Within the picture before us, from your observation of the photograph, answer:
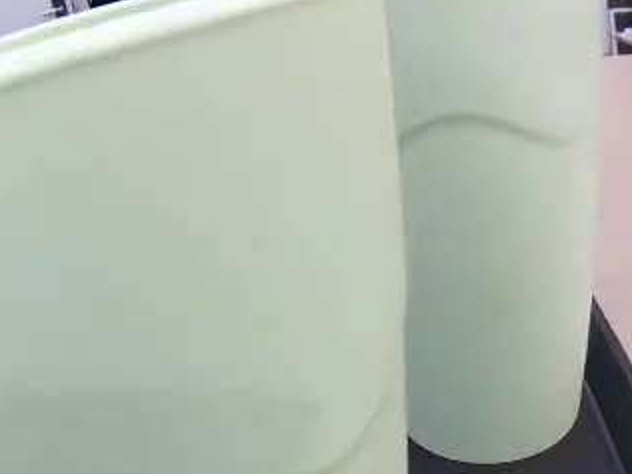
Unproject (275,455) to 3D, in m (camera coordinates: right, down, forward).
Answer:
(-0.004, 0.024, 0.077)

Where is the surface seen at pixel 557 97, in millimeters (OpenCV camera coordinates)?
(59, -35, 170)

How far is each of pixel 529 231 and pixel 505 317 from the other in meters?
0.027

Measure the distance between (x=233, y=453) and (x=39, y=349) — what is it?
24mm

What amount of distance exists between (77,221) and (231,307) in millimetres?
18

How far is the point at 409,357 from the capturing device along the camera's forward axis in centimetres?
22.1

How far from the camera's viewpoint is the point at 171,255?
0.063 metres

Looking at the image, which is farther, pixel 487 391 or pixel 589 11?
pixel 487 391

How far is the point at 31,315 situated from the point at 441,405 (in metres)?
0.177

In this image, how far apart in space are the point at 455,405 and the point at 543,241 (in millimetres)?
61

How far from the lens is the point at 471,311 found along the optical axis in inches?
7.83

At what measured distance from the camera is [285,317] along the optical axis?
0.072 m

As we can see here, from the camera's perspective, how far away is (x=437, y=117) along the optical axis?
0.570 feet

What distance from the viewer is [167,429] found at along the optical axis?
0.070m

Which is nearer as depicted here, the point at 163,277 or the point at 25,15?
the point at 163,277

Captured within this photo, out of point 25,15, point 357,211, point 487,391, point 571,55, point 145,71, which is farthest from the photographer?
point 25,15

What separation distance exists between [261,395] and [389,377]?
24 mm

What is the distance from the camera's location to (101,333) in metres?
0.063

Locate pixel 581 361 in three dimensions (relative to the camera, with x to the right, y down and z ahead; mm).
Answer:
(86, 37, 221)

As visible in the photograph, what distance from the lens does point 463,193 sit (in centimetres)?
18.2

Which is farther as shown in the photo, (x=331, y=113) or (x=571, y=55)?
(x=571, y=55)

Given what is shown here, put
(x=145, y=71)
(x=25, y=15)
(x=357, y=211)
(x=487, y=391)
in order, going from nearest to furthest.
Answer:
(x=145, y=71)
(x=357, y=211)
(x=487, y=391)
(x=25, y=15)

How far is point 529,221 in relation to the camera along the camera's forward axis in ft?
0.604
